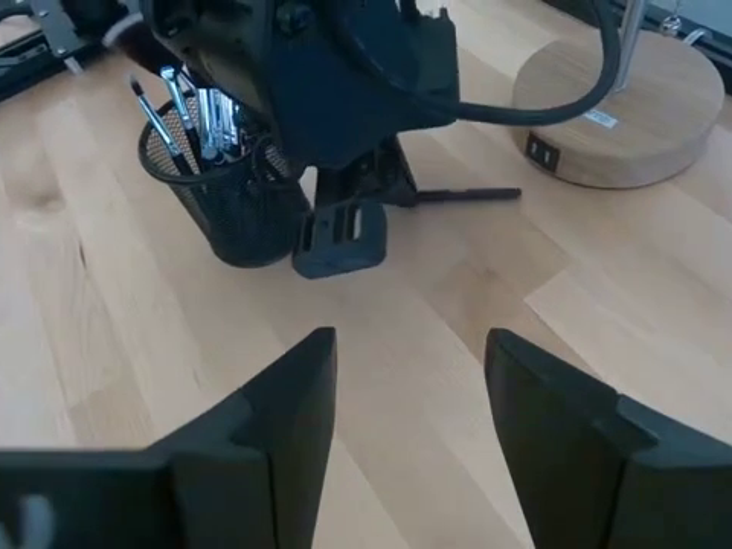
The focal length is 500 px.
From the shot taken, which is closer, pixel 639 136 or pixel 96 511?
pixel 96 511

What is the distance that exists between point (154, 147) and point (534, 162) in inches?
10.52

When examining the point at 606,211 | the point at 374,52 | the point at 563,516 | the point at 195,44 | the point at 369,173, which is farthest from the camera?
the point at 606,211

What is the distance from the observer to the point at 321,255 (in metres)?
0.270

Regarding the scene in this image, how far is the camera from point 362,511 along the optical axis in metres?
0.264

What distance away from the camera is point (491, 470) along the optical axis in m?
0.264

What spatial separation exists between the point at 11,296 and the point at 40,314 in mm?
39

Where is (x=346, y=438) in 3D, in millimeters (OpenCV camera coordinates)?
(-11, 95, 287)

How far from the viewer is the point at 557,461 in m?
0.076

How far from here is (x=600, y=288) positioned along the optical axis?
31.0 centimetres

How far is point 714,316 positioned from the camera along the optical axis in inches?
11.35

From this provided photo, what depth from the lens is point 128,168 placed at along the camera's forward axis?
458mm

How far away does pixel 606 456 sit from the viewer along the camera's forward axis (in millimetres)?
63

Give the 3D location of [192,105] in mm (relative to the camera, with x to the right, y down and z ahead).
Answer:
(-106, -104, 307)

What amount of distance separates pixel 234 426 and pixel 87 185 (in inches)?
18.41

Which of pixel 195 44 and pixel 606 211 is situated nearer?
pixel 195 44

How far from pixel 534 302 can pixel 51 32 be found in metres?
0.604
